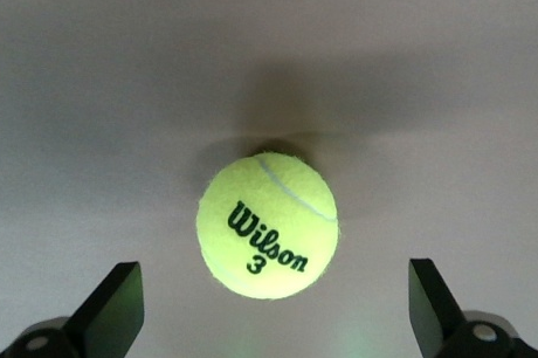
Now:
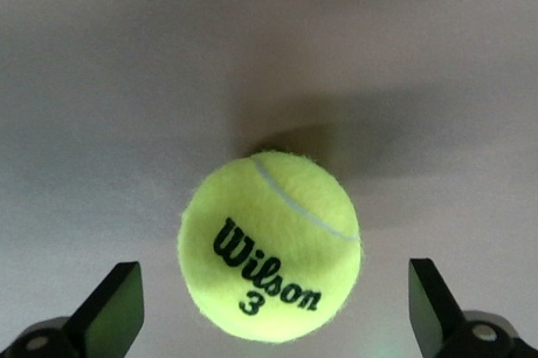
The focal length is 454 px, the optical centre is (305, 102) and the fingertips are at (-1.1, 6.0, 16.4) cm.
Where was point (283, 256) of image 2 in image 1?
[280, 229]
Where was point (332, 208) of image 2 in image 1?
[317, 195]
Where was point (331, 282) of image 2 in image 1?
[315, 250]
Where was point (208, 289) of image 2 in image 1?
[222, 254]
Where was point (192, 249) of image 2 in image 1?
[209, 225]
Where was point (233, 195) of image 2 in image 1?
[242, 185]
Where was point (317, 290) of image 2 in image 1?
[305, 256]
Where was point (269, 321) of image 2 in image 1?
[269, 278]
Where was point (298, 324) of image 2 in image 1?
[290, 283]
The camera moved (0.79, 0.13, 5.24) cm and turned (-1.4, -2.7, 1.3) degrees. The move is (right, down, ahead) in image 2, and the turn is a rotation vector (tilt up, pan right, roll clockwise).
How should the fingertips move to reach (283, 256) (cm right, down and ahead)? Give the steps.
In image 1: (280, 229)
Lens distortion: small
With the camera's turn undone = (280, 229) rotated by (1.4, 2.7, -1.3) degrees = (304, 217)
Parallax in y = 217 - 256 = -39 px
Pixels from centre = 217 - 102 = 115 px
Depth = (focal length × move down - pixels from centre × move ahead) / parallax = (454 × 0.13 - 115 × 5.24) / (-39) = (59.02 - 602.6) / (-39) = -543.58 / (-39) = 13.9 cm
Right of the camera = (x - centre x) × depth / focal length = (283 - 305) × 13.9 / 454 = -0.7 cm
Down from the camera = (y - centre y) × depth / focal length = (256 - 102) × 13.9 / 454 = 4.7 cm
Offset = (right, down, depth) - fingertips = (-0.7, 4.7, 13.9) - (-1.1, 6.0, 16.4) = (0.4, -1.3, -2.5) cm
Would the fingertips close on that exact spot? maybe
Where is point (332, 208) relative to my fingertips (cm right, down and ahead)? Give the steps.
In image 1: (317, 195)
Lens distortion: small
With the camera's turn undone = (317, 195) rotated by (1.4, 2.7, -1.3) degrees = (340, 183)
Parallax in y = 183 - 208 = -25 px
Pixels from centre = 183 - 102 = 81 px
Depth = (focal length × move down - pixels from centre × move ahead) / parallax = (454 × 0.13 - 81 × 5.24) / (-25) = (59.02 - 424.44) / (-25) = -365.42 / (-25) = 14.6 cm
Right of the camera = (x - centre x) × depth / focal length = (332 - 305) × 14.6 / 454 = 0.9 cm
Down from the camera = (y - centre y) × depth / focal length = (208 - 102) × 14.6 / 454 = 3.4 cm
Offset = (right, down, depth) - fingertips = (0.9, 3.4, 14.6) - (-1.1, 6.0, 16.4) = (2.0, -2.6, -1.8) cm
Would the fingertips close on that exact spot? no
